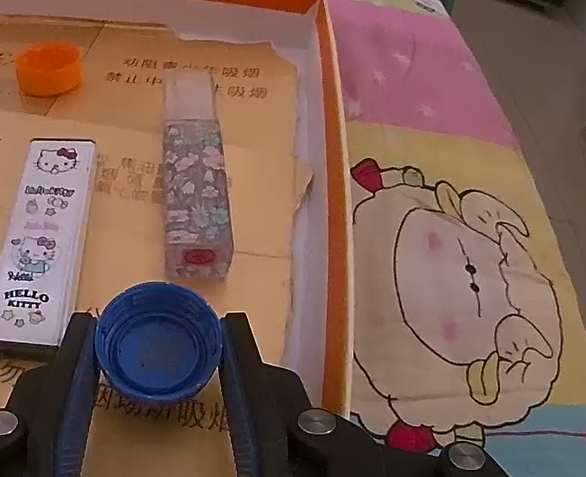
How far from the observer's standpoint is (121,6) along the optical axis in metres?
0.22

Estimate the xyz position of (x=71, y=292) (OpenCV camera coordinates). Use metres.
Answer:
(-0.062, 0.016, 0.130)

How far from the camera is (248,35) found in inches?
9.25

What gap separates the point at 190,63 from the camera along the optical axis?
8.66 inches

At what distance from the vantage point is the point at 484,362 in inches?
6.29

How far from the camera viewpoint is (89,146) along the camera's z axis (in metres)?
0.16

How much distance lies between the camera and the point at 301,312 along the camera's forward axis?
0.15 m

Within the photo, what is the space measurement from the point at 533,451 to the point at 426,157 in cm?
13.0

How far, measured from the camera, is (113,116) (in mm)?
188

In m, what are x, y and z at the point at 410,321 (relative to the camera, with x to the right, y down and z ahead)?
(0.040, 0.028, 0.163)

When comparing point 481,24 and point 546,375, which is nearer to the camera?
point 546,375

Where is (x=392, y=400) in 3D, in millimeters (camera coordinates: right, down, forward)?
(32, 49, 146)

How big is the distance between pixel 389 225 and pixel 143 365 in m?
0.11

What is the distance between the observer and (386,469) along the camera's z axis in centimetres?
7.6

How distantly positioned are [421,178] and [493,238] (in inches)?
1.57

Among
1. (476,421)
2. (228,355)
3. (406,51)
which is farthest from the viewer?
(406,51)

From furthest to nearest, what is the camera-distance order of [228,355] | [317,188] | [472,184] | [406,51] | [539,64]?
[539,64]
[406,51]
[472,184]
[317,188]
[228,355]

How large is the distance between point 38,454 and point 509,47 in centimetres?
175.5

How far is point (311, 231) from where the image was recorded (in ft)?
0.55

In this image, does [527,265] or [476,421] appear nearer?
[476,421]

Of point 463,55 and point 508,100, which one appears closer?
point 463,55

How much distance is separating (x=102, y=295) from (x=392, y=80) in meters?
0.18
